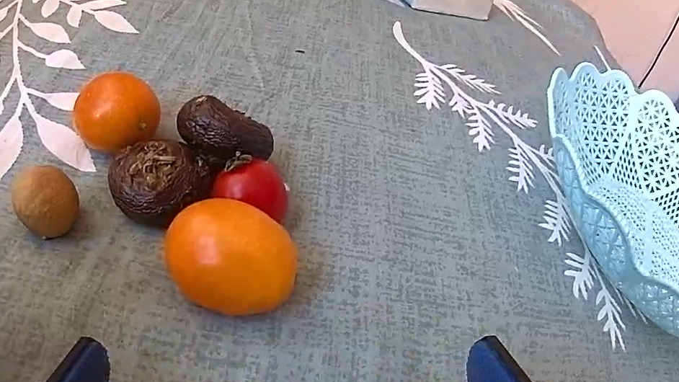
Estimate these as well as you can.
**Question:** Pushing the orange located at 230,257 leftward: does that bring it nearer the image centre?
**Answer:** no

**Question:** Reading the image from its top edge downward, does the orange located at 230,257 come before the tomato located at 254,183?
**Answer:** no

